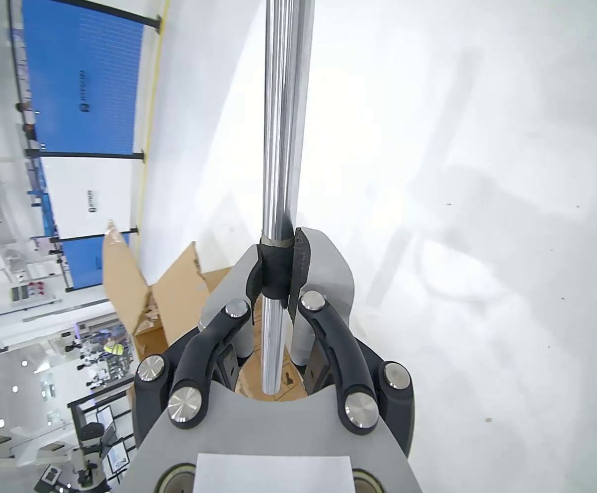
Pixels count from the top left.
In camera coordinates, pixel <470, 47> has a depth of 16.3 centimeters.
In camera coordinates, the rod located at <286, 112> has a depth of 8.0 centimeters.
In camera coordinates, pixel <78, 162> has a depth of 241.2 centimeters.
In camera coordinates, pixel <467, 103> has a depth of 17.4 centimeters.
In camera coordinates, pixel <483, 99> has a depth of 16.6 centimeters.
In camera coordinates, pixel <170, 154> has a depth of 225.4 centimeters.
